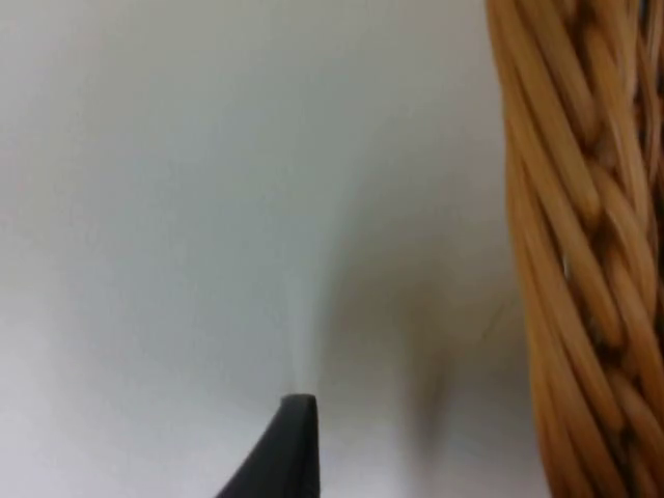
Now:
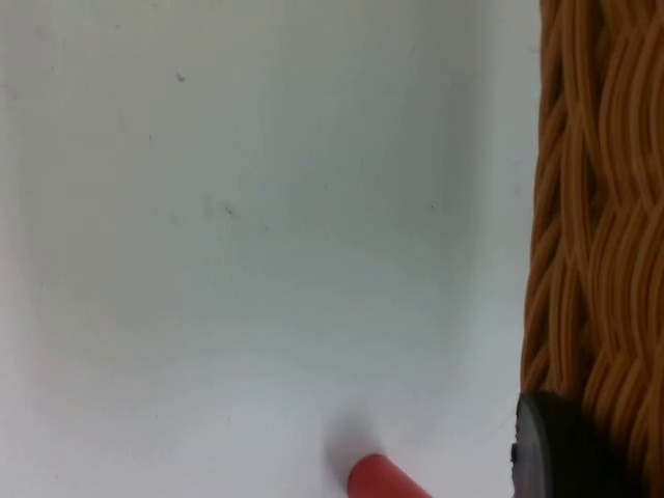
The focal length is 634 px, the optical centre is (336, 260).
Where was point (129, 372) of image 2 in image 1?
out of view
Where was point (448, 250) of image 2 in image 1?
out of view
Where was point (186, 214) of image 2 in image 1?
out of view
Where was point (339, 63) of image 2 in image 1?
out of view
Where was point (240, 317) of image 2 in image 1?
out of view
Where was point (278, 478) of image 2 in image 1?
out of view
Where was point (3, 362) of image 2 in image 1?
out of view
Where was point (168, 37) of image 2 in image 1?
out of view
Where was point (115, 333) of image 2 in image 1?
out of view
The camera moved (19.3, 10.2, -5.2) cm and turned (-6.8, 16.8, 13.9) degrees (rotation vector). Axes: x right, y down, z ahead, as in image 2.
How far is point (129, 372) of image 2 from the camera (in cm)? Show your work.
In image 1: out of view, so can't triangulate
Depth by eye ≈ 27.4 cm
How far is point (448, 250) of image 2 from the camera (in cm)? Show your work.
In image 1: out of view, so can't triangulate
Depth by eye ≈ 34.1 cm
